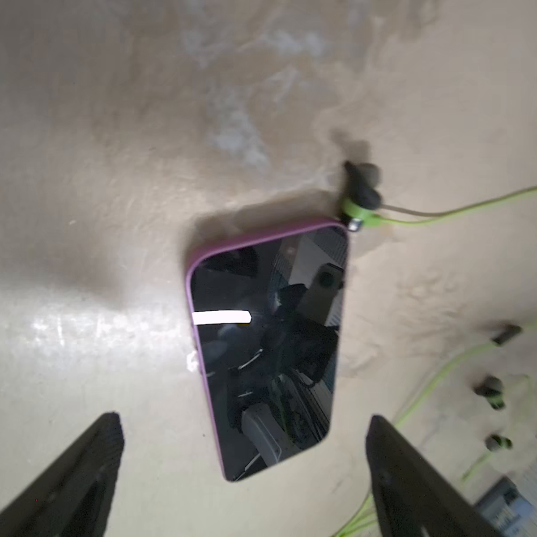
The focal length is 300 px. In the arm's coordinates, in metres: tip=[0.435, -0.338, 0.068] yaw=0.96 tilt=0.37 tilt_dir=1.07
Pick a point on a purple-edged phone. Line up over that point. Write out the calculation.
Purple-edged phone: pixel (264, 282)
Going straight down, the gripper lands at: (216, 348)
Error right in the picture ~ 0.022 m
Error up in the picture ~ 0.026 m
Picture right, in the arm's axes = (cos(yaw), sin(yaw)) = (cos(0.96), sin(0.96)) = (0.574, 0.819)
Picture up, in the arm's axes = (-sin(yaw), cos(yaw)) = (-0.819, 0.574)
Move = error right * picture right + error up * picture up = 0.022 * (0.574, 0.819) + 0.026 * (-0.819, 0.574) = (-0.009, 0.033) m
New position = tip + move = (0.435, -0.338) + (-0.009, 0.033) = (0.426, -0.305) m
Length of the move = sqrt((-0.009)**2 + 0.033**2) = 0.034 m
Already lined up (within 0.02 m)? 0.034 >= 0.02, so no
